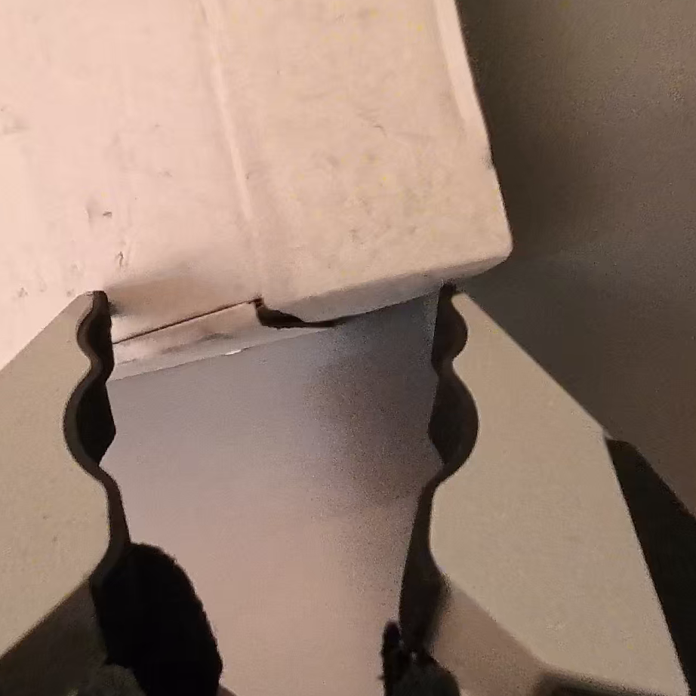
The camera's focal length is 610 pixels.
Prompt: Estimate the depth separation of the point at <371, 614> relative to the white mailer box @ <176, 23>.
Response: 4.2 cm

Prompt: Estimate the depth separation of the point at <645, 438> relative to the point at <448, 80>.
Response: 3.3 cm

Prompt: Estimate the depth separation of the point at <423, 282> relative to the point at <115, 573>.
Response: 6.7 cm

